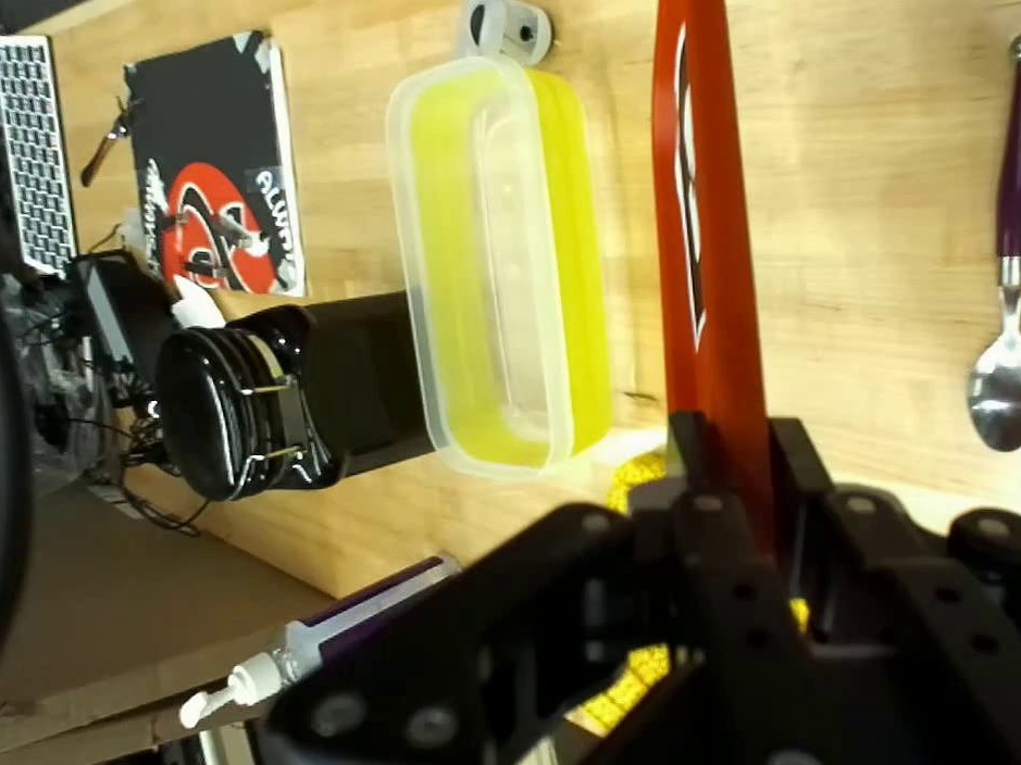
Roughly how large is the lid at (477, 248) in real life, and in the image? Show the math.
Physical span: about 23.7 cm
Edge pixels: (454, 61), (507, 477)
Apparent span = sqrt((507 - 454)^2 + (477 - 61)^2) = 419 px
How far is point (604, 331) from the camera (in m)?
0.462
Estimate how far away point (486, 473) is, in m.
0.485
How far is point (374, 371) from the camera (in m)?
0.516
